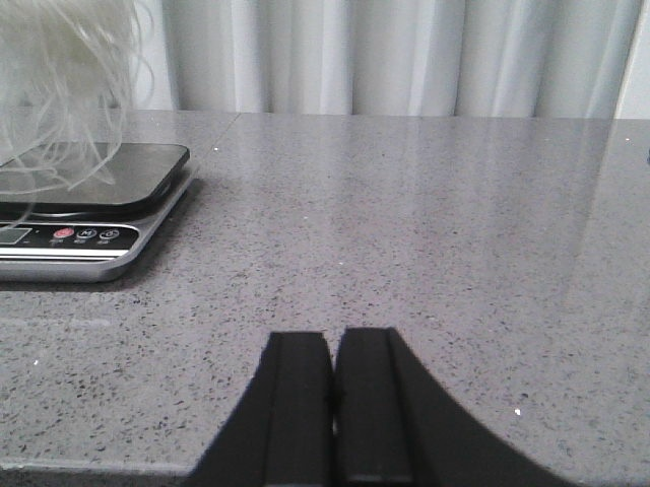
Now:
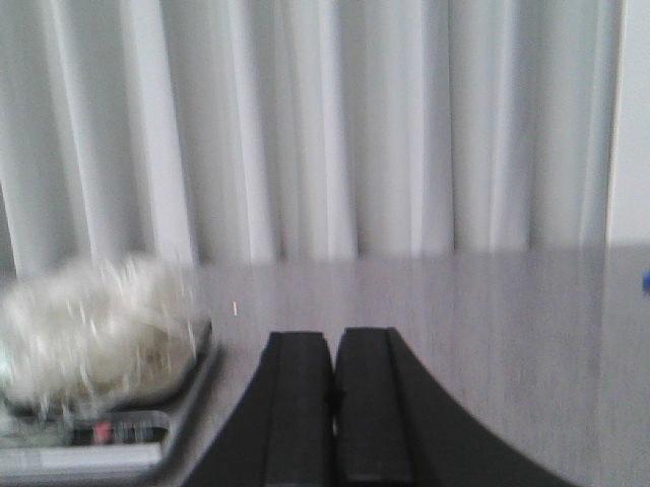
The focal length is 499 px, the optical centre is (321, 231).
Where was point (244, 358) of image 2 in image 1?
[222, 191]
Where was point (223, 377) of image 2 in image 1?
[200, 205]
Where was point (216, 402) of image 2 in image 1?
[191, 225]
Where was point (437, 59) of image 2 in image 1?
out of view
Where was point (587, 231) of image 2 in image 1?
[596, 103]
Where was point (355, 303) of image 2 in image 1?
[345, 153]
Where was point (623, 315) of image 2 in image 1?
[624, 175]
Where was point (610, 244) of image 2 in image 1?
[618, 117]
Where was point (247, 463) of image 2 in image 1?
on the gripper
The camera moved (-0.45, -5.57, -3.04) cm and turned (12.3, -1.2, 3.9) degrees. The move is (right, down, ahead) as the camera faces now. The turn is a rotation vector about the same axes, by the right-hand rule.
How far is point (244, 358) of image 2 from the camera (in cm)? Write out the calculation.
Match in image 1: (222, 191)
Lens distortion: small
Without the rotation = (222, 191) rotated by (-12.3, 1.2, -3.9) degrees = (233, 305)
Disparity in y = 305 - 358 = -53 px
Pixels from centre = 305 - 231 = 74 px
Depth = (focal length · move down - pixels from centre · move ahead) / disparity = (499 · (-5.57) - 74 · (-3.04)) / (-53) = (-2779.43 - (-224.96)) / (-53) = -2554.47 / (-53) = 48.2 cm
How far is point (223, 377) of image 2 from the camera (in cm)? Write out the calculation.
Match in image 1: (200, 205)
Lens distortion: small
Without the rotation = (200, 205) rotated by (-12.3, 1.2, -3.9) degrees = (212, 321)
Disparity in y = 321 - 377 = -56 px
Pixels from centre = 321 - 231 = 90 px
Depth = (focal length · move down - pixels from centre · move ahead) / disparity = (499 · (-5.57) - 90 · (-3.04)) / (-56) = (-2779.43 - (-273.6)) / (-56) = -2505.83 / (-56) = 44.7 cm
